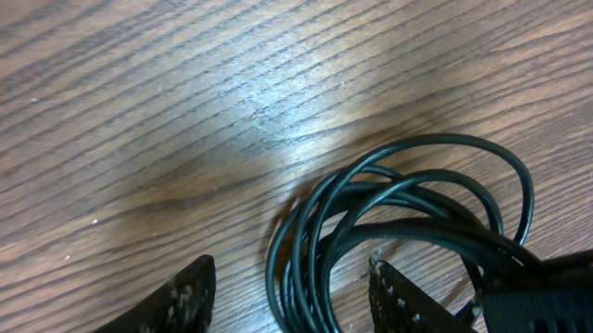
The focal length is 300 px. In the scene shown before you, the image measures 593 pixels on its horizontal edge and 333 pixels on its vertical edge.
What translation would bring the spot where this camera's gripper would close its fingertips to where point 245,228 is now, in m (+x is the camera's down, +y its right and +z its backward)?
(-0.003, -0.025, -0.055)

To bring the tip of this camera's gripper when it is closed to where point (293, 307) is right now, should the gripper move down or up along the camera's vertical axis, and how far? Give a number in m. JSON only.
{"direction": "down", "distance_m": 0.034}

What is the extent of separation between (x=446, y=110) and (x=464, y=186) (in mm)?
44

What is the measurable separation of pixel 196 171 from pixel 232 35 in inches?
2.70

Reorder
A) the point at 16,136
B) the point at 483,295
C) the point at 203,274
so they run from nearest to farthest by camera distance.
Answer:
the point at 203,274
the point at 483,295
the point at 16,136

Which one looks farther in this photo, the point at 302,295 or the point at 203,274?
the point at 302,295

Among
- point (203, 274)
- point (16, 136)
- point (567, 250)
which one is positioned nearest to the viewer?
point (203, 274)

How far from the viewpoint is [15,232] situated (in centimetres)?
13.2

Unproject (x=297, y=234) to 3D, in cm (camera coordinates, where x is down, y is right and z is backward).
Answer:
(3.1, 0.0, -13.8)

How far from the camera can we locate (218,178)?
14.7 cm

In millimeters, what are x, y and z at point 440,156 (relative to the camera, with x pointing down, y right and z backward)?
(-6, 81, -170)

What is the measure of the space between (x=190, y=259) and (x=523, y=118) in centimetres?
20.6

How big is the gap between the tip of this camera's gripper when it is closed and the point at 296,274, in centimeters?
4.4

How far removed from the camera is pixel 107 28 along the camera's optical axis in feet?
0.446

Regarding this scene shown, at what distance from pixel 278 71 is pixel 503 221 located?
0.159m

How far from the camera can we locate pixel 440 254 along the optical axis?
17.2 centimetres

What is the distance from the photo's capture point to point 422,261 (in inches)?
6.70

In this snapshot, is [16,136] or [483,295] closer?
[483,295]

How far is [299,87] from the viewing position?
0.154 meters

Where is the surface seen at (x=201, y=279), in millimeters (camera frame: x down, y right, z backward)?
(31, -26, -81)

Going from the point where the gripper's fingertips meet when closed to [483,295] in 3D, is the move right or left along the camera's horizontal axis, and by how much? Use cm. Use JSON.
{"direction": "right", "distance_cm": 6.6}

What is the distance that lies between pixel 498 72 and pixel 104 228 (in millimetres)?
227

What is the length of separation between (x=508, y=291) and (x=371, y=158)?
75 millimetres

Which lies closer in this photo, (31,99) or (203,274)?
(203,274)

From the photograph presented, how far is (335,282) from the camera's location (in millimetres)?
161

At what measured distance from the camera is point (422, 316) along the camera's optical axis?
0.198 ft

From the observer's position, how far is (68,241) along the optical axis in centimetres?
13.6
